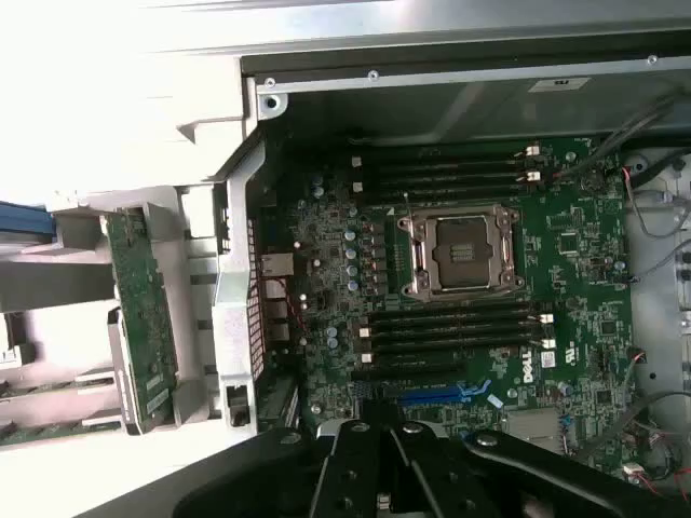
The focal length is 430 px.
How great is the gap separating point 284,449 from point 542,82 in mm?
244

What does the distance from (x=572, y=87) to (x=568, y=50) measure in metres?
0.047

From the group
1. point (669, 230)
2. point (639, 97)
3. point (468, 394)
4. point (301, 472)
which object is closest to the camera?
point (301, 472)

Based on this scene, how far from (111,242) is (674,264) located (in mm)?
449

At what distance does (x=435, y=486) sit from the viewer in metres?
0.079

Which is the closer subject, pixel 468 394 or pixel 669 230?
pixel 468 394

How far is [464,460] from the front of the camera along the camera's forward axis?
0.096 meters

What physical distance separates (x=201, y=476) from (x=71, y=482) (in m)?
0.383

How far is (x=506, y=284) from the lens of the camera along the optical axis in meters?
0.350

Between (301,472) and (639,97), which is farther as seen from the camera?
(639,97)

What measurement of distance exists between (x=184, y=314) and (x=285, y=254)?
0.113 meters

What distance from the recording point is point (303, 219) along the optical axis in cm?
35.2

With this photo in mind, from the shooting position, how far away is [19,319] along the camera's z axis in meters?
0.356

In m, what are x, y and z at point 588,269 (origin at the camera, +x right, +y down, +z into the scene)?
(0.206, 0.004, 0.355)

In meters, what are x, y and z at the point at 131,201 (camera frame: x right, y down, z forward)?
(-0.183, -0.054, 0.363)

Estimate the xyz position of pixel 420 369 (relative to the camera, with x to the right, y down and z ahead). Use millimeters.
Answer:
(63, 87, 350)

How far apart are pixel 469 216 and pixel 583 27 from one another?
0.166 meters

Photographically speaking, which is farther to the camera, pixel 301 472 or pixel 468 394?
pixel 468 394

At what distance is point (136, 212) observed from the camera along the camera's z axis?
1.057 ft

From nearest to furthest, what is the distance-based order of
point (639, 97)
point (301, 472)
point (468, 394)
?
point (301, 472) < point (639, 97) < point (468, 394)

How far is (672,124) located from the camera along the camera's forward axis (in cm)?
33.2

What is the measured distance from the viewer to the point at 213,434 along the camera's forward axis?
1.203 feet

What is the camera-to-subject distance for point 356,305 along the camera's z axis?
35.2 cm
